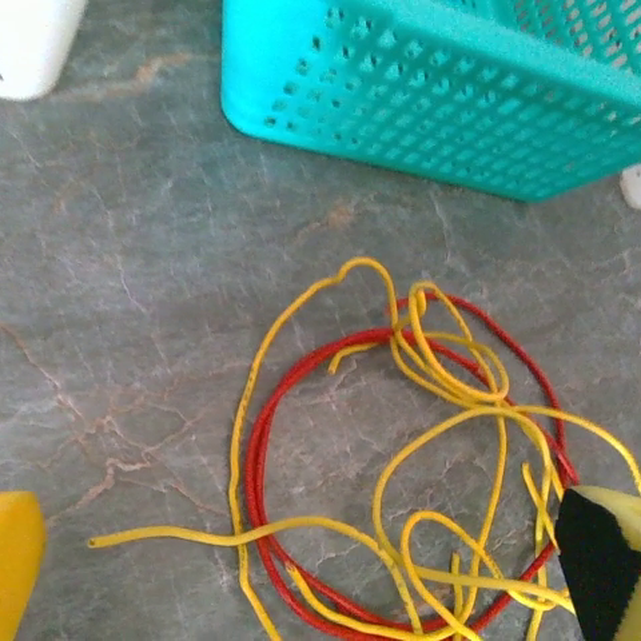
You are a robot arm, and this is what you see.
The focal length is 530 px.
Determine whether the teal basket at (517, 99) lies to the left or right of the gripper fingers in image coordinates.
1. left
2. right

2. right

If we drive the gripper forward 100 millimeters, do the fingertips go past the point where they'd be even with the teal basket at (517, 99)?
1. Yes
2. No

2. No

